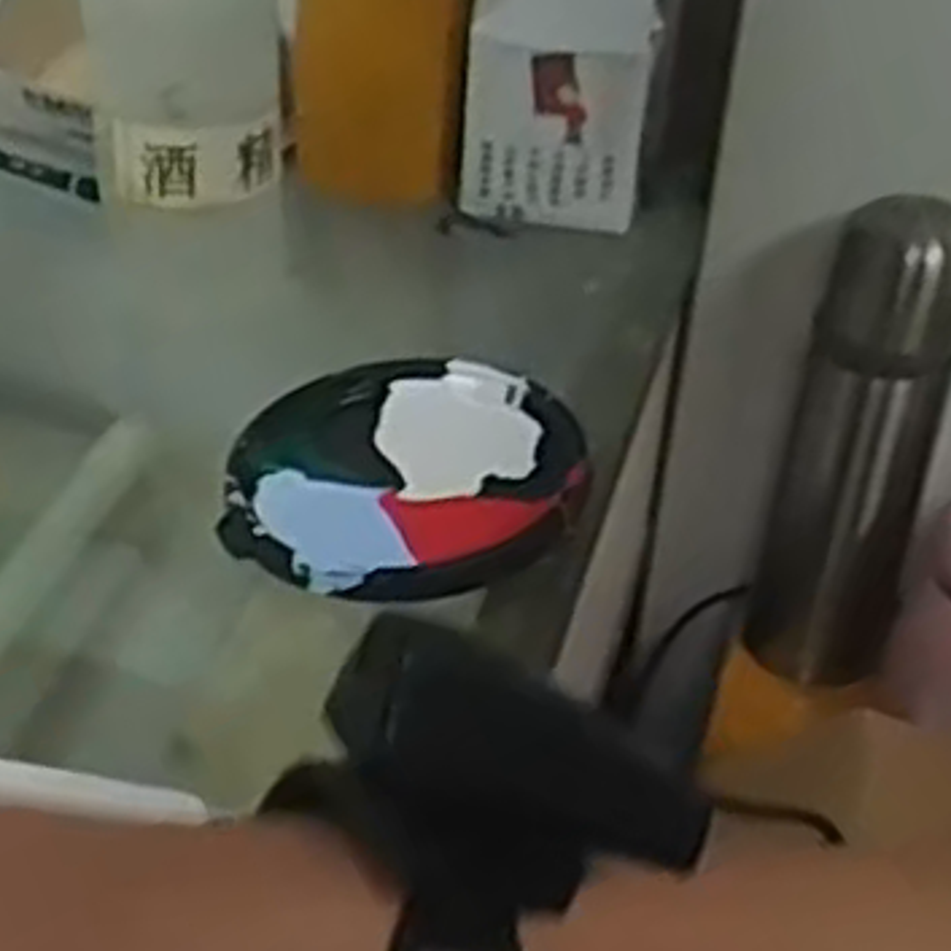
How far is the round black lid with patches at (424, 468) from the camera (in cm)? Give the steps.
Edges: (224, 482), (587, 482)
Actual size ≈ 12.7 cm
Size in pixels = 587 - 224 = 363 px
Focal length ≈ 1610 px
Depth = focal length × actual size / size in pixels = 1610 × 12.7 / 363 = 56.3 cm
